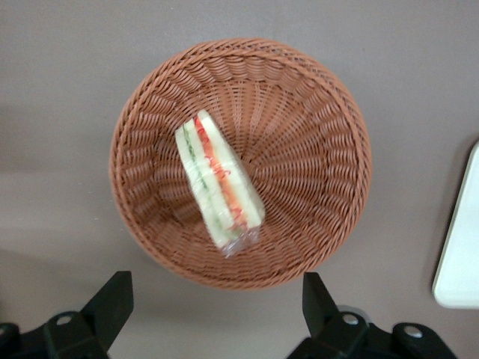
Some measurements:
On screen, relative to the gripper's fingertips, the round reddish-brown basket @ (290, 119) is higher.
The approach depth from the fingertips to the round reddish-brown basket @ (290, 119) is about 201 millimeters.
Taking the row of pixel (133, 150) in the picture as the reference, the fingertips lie below it.
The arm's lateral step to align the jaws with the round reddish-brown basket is 71 millimeters right.
